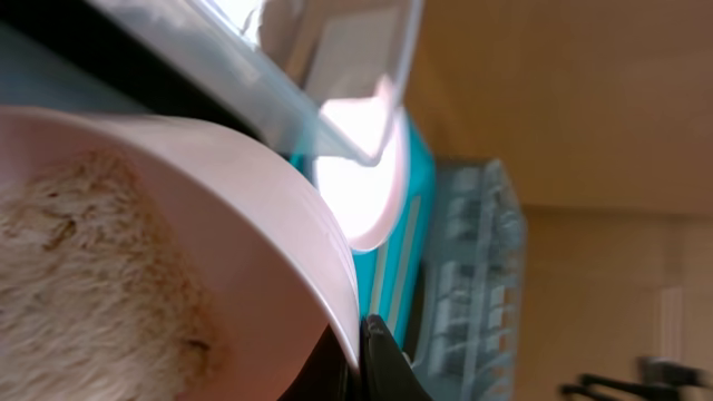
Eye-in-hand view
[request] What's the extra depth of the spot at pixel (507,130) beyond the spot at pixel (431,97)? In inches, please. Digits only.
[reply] 7.0
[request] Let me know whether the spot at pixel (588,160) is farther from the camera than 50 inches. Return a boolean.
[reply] false
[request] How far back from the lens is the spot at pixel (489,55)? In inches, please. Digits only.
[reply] 22.5
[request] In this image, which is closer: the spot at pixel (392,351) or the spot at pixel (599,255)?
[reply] spot at pixel (392,351)
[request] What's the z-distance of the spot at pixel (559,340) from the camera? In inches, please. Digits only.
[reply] 39.9
